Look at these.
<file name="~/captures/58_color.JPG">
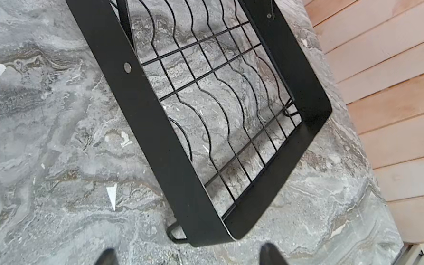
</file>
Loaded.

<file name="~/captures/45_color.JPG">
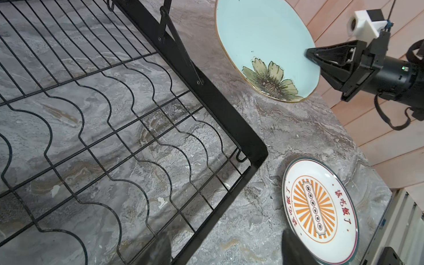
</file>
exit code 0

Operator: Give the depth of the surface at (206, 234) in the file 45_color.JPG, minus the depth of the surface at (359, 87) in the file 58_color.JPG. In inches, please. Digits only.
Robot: -19.3
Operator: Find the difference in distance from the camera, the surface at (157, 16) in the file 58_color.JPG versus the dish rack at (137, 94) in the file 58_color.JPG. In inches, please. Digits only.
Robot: 4.6
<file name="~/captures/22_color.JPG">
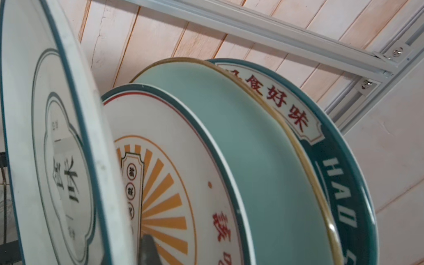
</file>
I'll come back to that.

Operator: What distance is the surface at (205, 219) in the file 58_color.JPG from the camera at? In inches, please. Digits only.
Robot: 10.3
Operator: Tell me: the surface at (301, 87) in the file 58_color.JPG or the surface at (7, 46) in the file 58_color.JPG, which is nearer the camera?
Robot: surface at (7, 46) in the file 58_color.JPG
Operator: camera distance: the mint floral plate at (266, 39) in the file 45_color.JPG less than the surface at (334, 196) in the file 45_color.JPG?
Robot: yes
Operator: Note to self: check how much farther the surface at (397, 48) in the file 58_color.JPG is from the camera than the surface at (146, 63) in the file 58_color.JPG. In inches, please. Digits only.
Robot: 12.8
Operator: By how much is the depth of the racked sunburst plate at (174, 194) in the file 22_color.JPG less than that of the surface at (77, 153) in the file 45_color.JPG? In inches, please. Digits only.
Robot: 3.3
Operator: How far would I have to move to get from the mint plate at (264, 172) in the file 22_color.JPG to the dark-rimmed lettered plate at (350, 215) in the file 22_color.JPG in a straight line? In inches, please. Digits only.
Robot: 2.2
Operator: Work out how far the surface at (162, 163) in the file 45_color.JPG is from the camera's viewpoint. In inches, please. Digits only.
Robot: 11.4
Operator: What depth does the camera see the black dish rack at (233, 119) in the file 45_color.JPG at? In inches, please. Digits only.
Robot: 12.1
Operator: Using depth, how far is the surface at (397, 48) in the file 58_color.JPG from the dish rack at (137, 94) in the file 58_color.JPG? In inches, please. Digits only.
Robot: 23.9
